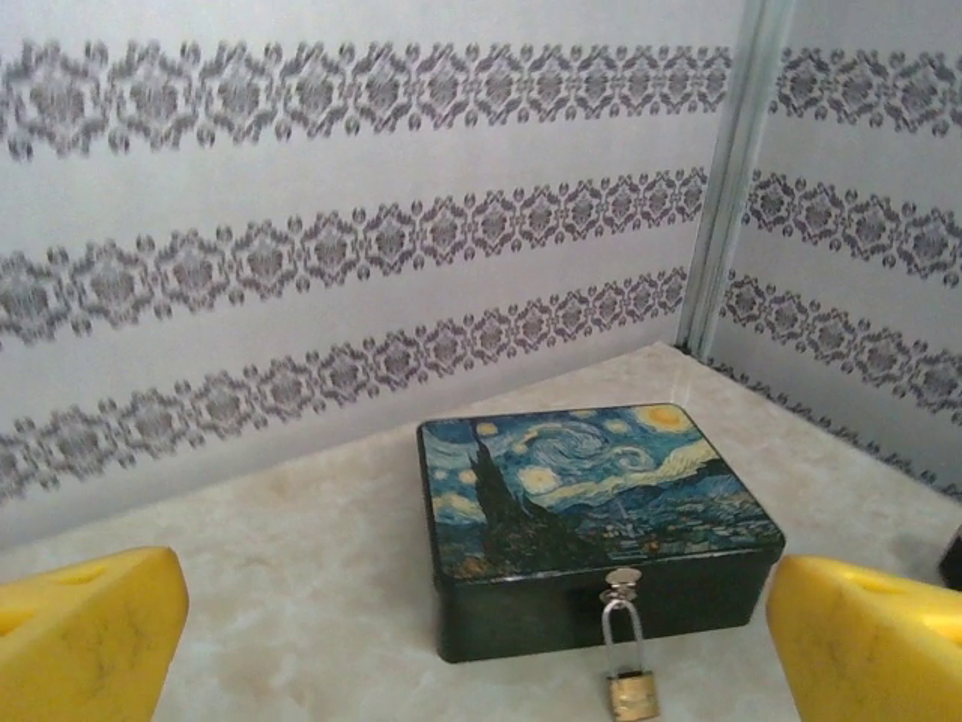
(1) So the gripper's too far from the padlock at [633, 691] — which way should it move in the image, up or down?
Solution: down
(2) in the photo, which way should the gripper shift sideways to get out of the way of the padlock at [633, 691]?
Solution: left
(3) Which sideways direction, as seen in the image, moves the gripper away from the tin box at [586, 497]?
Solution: left
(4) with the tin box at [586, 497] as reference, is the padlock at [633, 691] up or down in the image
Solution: down
